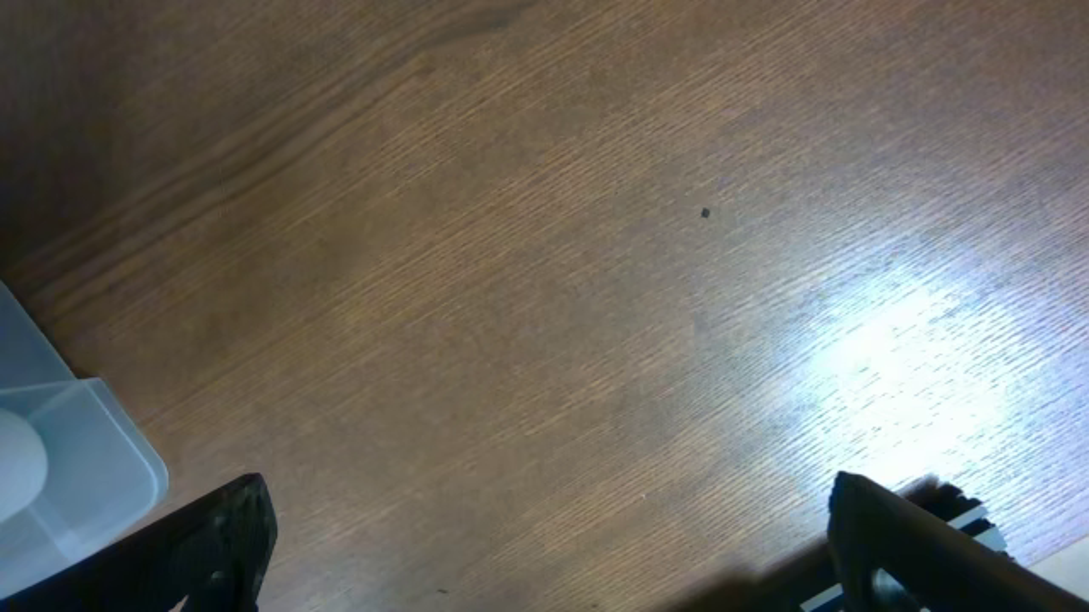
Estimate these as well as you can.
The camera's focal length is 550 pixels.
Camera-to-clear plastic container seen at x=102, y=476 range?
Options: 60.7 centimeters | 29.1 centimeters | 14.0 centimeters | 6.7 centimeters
29.1 centimeters
